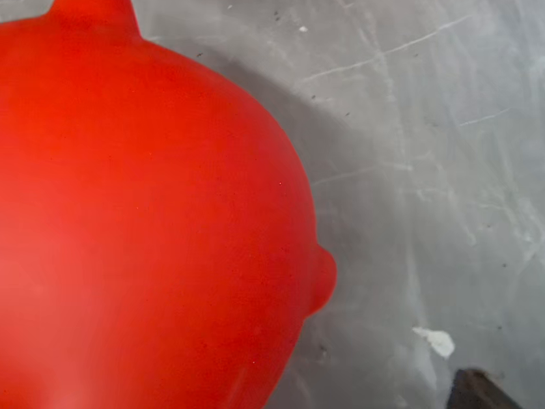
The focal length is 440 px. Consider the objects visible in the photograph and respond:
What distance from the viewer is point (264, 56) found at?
0.19 meters

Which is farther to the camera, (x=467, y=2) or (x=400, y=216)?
(x=467, y=2)

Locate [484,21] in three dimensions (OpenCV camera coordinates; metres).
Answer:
(0.092, -0.076, 0.193)

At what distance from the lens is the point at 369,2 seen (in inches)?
7.74

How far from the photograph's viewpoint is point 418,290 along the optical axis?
0.17 m

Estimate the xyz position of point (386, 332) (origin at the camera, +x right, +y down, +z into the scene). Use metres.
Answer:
(0.039, 0.041, 0.165)

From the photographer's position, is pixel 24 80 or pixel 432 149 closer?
pixel 24 80

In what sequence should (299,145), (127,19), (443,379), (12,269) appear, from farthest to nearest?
(299,145)
(443,379)
(127,19)
(12,269)

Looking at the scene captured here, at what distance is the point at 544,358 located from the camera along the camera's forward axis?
0.533 ft

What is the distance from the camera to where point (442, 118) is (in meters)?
0.18

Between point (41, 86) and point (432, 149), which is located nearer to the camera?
point (41, 86)

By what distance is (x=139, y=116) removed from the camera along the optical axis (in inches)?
3.19

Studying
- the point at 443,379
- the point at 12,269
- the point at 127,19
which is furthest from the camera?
the point at 443,379

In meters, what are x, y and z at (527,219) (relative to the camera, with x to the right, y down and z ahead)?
(0.093, 0.004, 0.173)

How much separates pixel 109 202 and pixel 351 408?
119 mm

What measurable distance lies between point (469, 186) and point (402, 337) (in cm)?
5.9

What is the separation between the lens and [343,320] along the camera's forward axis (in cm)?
16.6

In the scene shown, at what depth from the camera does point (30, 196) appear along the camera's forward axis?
71 mm

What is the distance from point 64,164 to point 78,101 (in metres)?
0.01

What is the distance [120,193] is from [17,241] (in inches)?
0.69

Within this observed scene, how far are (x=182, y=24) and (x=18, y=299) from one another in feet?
0.52

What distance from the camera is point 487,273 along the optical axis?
169 mm
